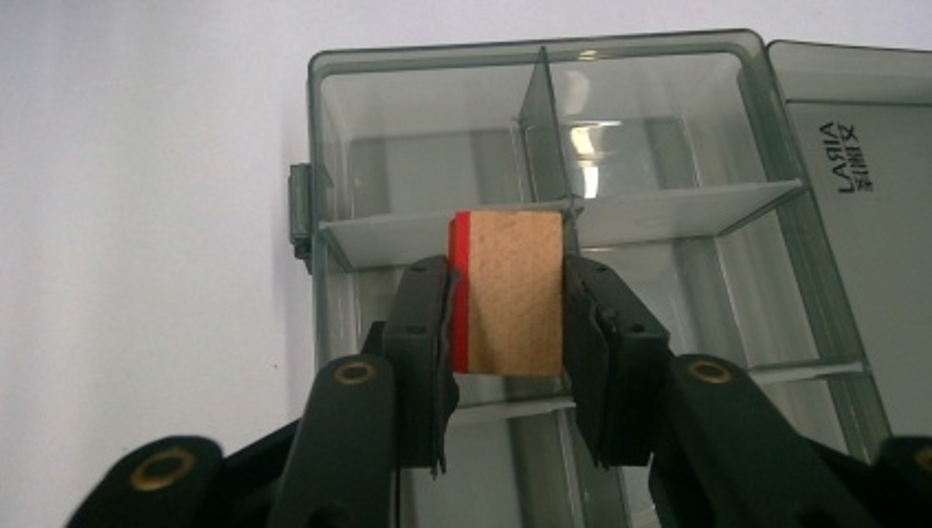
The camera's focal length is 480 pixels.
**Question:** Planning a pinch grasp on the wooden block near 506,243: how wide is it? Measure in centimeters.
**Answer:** roughly 1.9 centimeters

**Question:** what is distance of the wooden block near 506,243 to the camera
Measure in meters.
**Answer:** Roughly 0.088 meters.

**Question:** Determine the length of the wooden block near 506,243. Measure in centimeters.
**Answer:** around 3.0 centimeters

